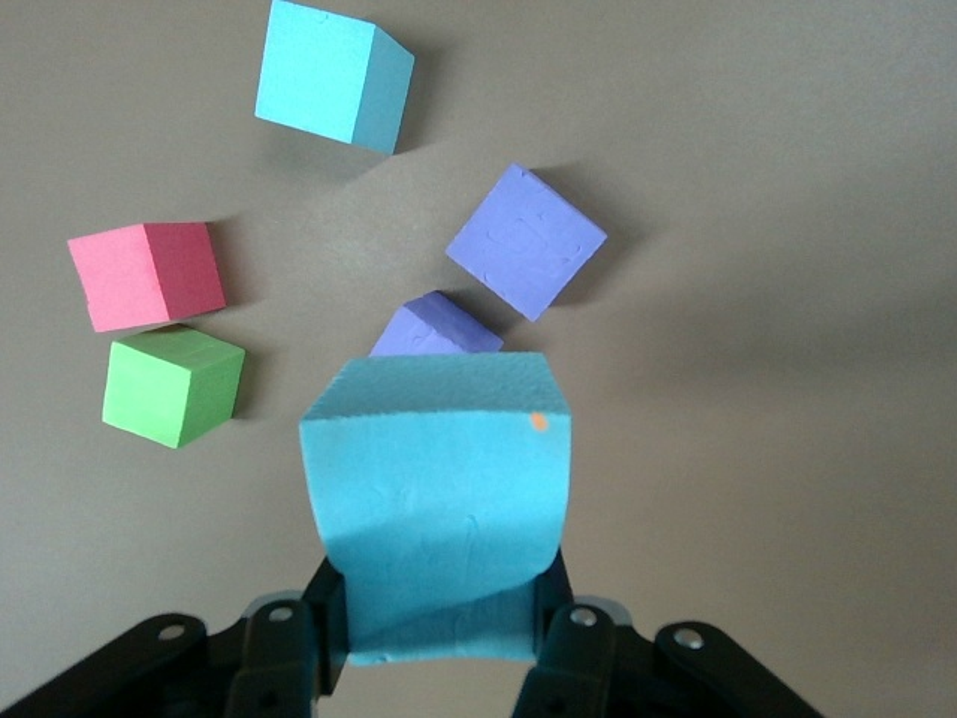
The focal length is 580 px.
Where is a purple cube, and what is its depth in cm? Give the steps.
Location: (527, 240)
Endpoints: (480, 206), (571, 279)
Span in the image = sqrt((571 - 480)**2 + (279 - 206)**2) = 117 px
Physical span ~ 6.1 cm
Distance = focal length * physical span / span in the image = 580 * 6.1 / 117 = 30.2 cm
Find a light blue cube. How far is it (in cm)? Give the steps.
Location: (334, 78)
Endpoints: (264, 57), (406, 95)
Span in the image = sqrt((406 - 264)**2 + (95 - 57)**2) = 147 px
Physical span ~ 8.0 cm
Distance = focal length * physical span / span in the image = 580 * 8.0 / 147 = 31.6 cm
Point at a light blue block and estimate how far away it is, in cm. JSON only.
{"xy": [437, 456], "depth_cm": 12.4}
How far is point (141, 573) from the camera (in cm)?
49.6
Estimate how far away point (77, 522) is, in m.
0.496
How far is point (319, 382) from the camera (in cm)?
41.5
